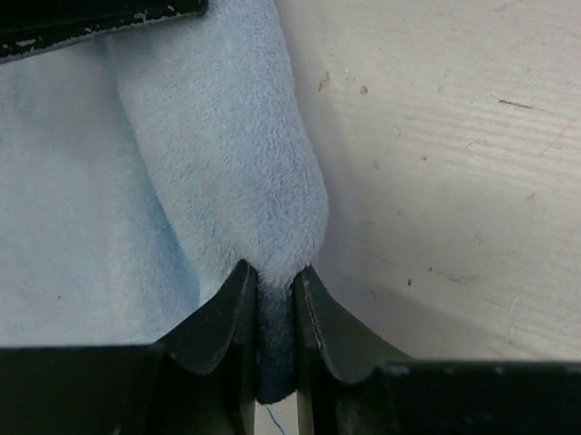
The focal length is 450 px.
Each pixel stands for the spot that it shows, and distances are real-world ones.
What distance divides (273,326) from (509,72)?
10.7 centimetres

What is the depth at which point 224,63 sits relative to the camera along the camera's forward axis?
143 mm

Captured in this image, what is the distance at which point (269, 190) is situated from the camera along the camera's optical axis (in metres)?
0.138

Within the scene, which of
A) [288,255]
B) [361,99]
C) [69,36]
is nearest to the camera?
[69,36]

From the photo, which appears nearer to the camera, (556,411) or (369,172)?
(556,411)

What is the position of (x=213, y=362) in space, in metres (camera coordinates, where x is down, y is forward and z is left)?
(0.022, 0.069, 0.012)

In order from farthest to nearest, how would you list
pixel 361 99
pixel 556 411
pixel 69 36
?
pixel 361 99 → pixel 69 36 → pixel 556 411

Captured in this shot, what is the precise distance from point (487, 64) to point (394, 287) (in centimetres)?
7.9

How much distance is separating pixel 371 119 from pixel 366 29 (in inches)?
1.24

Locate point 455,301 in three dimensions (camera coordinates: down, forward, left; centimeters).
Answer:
(2.8, 15.1, -5.5)

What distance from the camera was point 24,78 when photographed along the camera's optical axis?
7.55 inches

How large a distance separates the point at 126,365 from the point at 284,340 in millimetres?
98

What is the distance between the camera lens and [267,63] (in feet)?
0.472

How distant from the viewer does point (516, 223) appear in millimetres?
144

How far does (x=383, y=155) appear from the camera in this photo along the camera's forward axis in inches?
6.16

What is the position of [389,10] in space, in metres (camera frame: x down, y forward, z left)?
(-0.070, 0.153, -0.034)

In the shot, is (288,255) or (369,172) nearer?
(288,255)

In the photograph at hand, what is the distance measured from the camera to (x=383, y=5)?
0.154 m

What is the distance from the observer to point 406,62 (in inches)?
6.00

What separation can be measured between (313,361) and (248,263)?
0.222 ft

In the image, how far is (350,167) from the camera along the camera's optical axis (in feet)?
0.527

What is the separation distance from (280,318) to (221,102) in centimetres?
7.0
